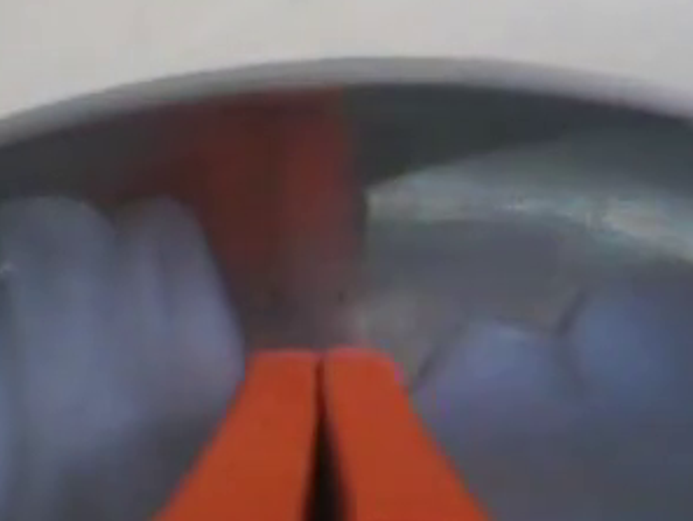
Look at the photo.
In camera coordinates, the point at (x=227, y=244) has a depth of 13 cm.
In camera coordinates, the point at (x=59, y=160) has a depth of 12 cm.
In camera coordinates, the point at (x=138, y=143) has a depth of 13 cm.
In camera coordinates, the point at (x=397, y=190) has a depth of 13 cm.
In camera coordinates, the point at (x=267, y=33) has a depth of 13 cm.
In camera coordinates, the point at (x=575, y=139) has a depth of 13 cm.
